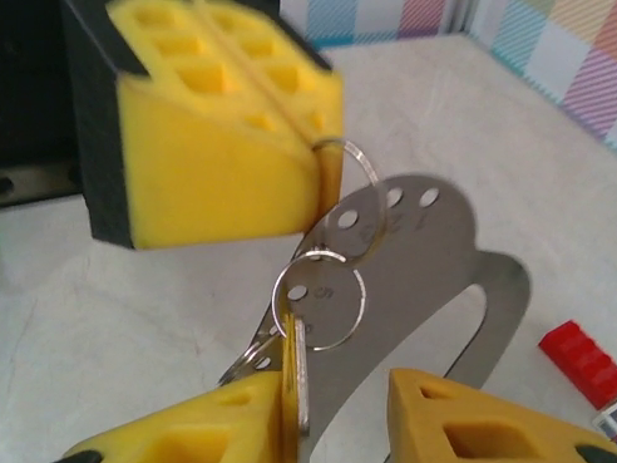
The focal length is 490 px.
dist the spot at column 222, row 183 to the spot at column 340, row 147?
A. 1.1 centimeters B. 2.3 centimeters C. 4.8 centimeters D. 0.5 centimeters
B
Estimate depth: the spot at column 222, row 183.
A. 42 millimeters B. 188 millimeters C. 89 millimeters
C
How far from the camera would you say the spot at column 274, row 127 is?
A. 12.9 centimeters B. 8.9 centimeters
B
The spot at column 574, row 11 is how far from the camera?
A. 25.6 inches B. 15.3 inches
A
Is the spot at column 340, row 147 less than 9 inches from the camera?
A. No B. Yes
B
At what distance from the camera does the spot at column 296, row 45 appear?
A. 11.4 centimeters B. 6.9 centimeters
A
